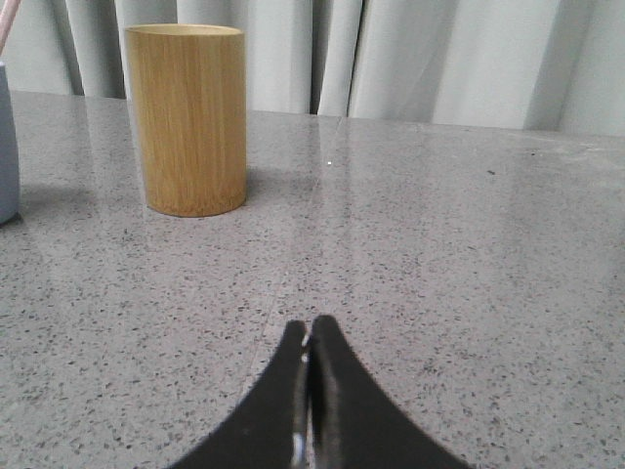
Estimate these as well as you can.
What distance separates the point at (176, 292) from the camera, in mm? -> Approx. 272 mm.
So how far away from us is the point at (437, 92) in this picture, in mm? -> Approx. 685 mm.
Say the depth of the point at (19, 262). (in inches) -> Approx. 11.6 in.
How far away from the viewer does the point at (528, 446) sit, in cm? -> Approx. 19.0 cm.
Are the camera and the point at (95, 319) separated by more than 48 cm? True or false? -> False.
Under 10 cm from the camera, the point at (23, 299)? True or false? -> False.
